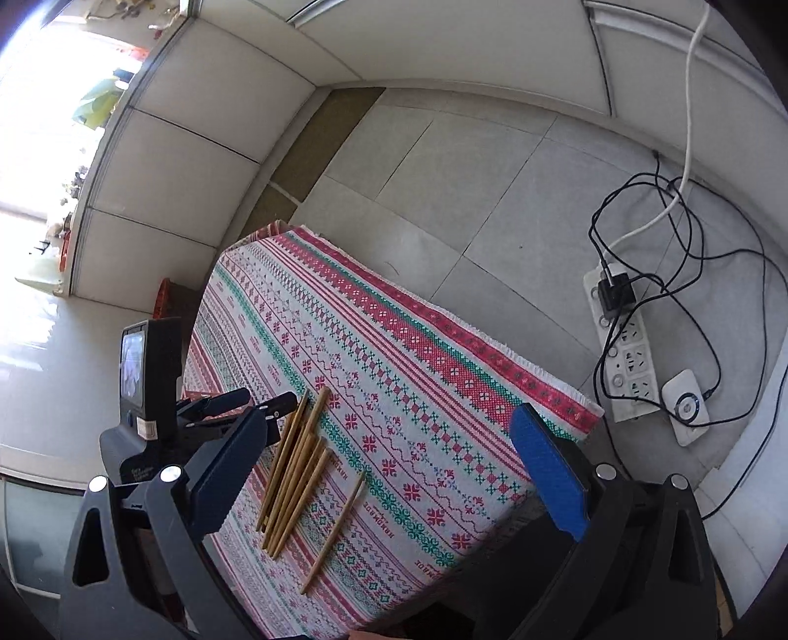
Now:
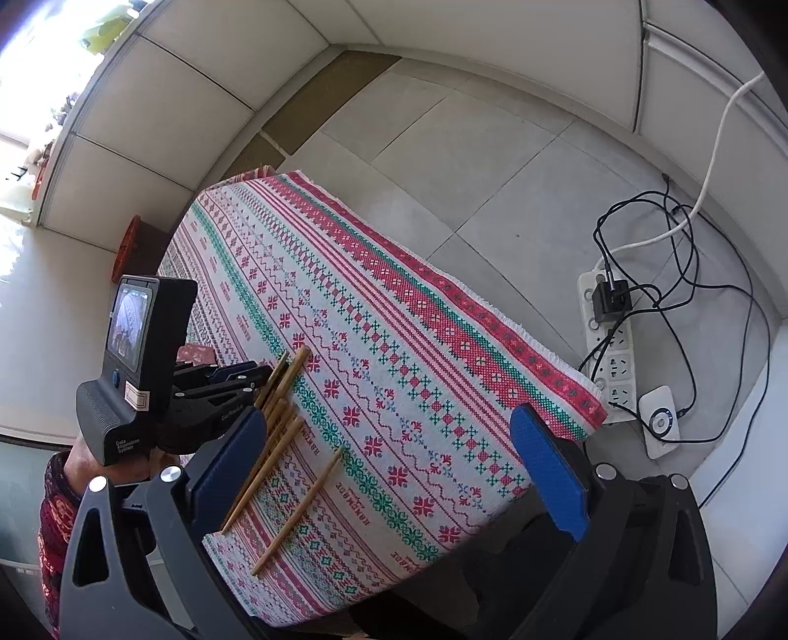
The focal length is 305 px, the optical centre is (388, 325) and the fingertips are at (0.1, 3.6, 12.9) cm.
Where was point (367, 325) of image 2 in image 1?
[373, 363]
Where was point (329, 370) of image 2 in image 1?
[347, 406]
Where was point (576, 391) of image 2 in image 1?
[560, 400]
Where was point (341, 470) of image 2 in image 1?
[366, 491]
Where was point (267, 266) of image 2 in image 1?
[287, 319]
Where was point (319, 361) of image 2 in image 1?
[338, 399]
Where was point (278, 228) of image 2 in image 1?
[291, 284]
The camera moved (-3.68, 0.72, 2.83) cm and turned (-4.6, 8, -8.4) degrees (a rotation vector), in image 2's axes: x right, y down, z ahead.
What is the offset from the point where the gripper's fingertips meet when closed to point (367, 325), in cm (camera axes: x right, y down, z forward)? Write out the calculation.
Match in image 1: (373, 363)
Lens distortion: small
With the camera's turn undone = (373, 363) rotated by (4.6, -8, 8.4) degrees = (326, 333)
Disparity in x = 326 - 367 = -41 px
Pixels from centre = 326 - 388 = -62 px
Depth = (focal length * move right - pixels from centre * move ahead) / disparity = (305 * (-3.68) - (-62) * 2.83) / (-41) = (-1122.4 - (-175.46)) / (-41) = -946.94 / (-41) = 23.1 cm
Right of the camera = (x - centre x) * depth / focal length = (367 - 388) * 23.1 / 305 = -1.6 cm
Down from the camera = (y - centre y) * depth / focal length = (325 - 325) * 23.1 / 305 = 0.0 cm
Offset = (right, down, depth) - fingertips = (-1.6, 0.0, 23.1) - (0.1, 3.6, 12.9) = (-1.7, -3.6, 10.2) cm
Would the fingertips close on that exact spot? no
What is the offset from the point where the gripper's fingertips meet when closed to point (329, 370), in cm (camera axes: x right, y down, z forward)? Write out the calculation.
Match in image 1: (347, 406)
Lens distortion: small
With the camera's turn undone = (347, 406) rotated by (4.6, -8, 8.4) degrees = (294, 372)
Disparity in x = 294 - 329 = -35 px
Pixels from centre = 294 - 388 = -94 px
Depth = (focal length * move right - pixels from centre * move ahead) / disparity = (305 * (-3.68) - (-94) * 2.83) / (-35) = (-1122.4 - (-266.02)) / (-35) = -856.38 / (-35) = 24.5 cm
Right of the camera: about -4.9 cm
Down from the camera: about 3.7 cm
Offset = (right, down, depth) - fingertips = (-4.9, 3.7, 24.5) - (0.1, 3.6, 12.9) = (-5.0, 0.1, 11.6) cm
Would the fingertips close on that exact spot? no
